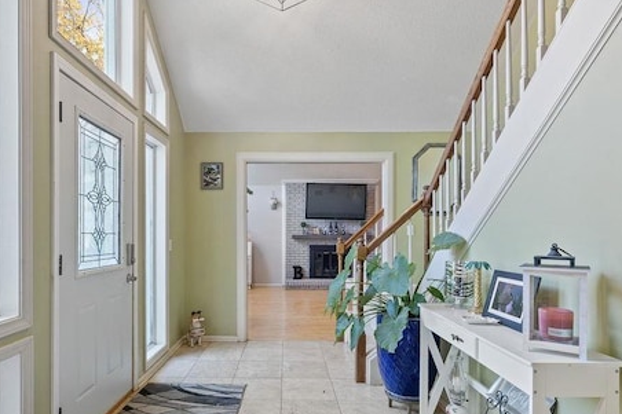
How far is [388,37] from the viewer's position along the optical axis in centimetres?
352

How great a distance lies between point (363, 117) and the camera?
421cm

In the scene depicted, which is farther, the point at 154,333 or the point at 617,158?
the point at 154,333

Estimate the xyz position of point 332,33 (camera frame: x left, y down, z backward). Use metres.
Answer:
(-0.16, -1.40, -3.48)

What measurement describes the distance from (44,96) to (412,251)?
11.3ft

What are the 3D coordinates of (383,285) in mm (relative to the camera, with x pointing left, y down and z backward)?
(-406, 451, -2359)

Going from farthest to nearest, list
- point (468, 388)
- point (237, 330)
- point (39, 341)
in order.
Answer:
1. point (237, 330)
2. point (468, 388)
3. point (39, 341)

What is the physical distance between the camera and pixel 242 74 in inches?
147

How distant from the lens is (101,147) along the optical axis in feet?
8.02

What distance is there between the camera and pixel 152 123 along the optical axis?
3.26 m

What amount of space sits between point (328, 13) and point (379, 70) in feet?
2.36

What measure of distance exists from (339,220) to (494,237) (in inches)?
278

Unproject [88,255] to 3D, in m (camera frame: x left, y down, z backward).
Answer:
(1.29, 0.28, -2.28)

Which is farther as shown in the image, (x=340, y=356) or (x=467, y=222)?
(x=340, y=356)

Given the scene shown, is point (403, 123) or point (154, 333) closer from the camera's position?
point (154, 333)

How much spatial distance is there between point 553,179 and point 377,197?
286 inches

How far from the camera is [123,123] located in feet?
8.75

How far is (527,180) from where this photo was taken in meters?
1.84

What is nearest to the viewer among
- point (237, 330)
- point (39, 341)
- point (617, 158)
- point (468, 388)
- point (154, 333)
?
point (617, 158)

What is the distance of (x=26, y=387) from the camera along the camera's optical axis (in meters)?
1.62

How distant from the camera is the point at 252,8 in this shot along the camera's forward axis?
327cm

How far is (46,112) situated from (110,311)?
1.25m

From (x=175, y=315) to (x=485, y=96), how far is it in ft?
10.2
